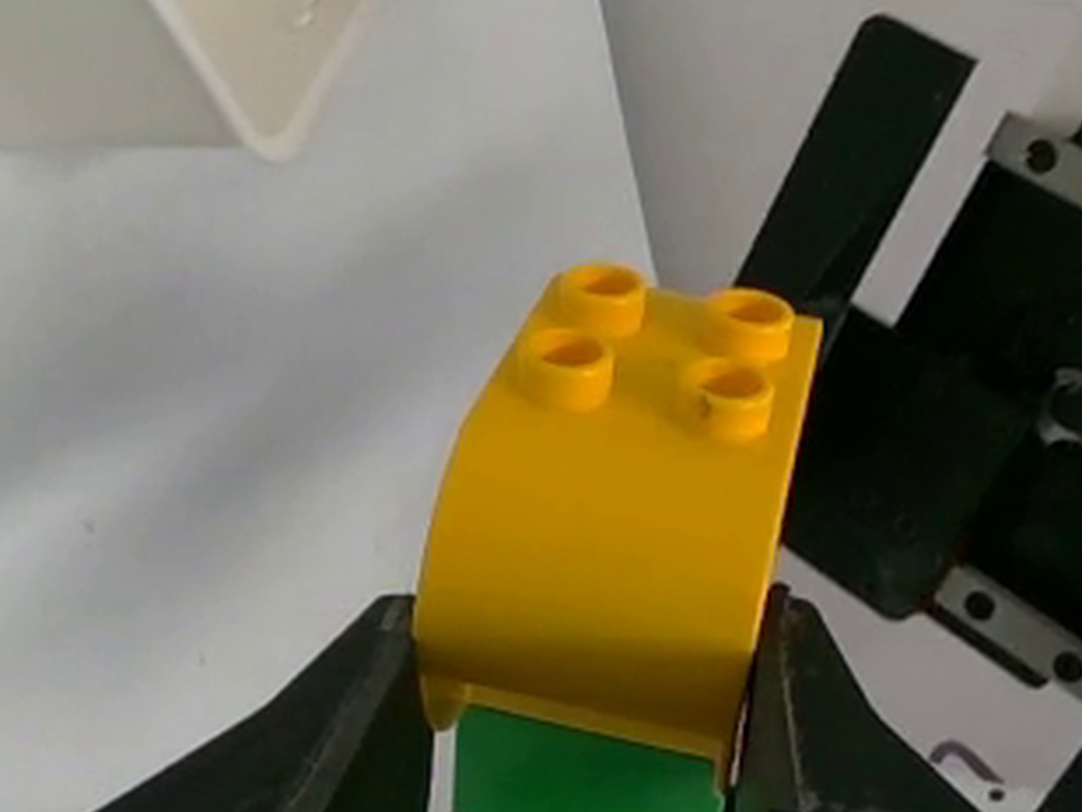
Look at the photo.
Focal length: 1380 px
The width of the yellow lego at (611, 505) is 3 centimeters.
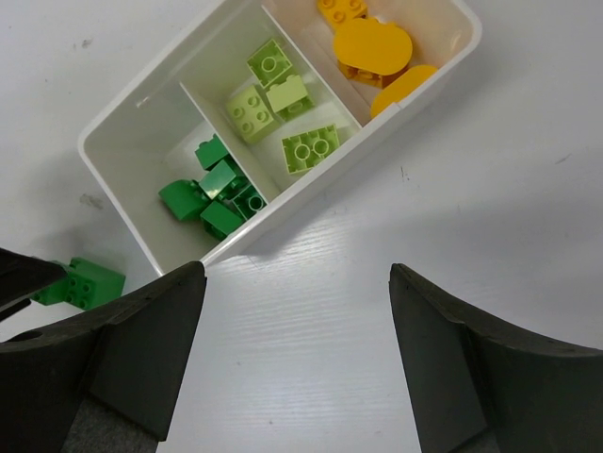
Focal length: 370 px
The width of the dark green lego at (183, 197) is 3 centimeters.
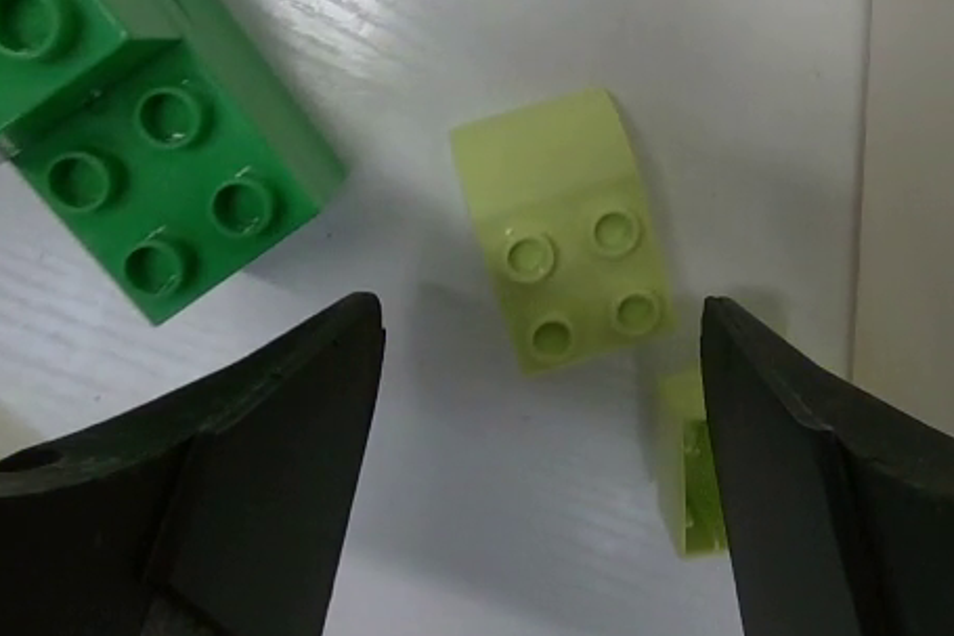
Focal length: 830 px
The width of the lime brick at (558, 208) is 3 centimeters.
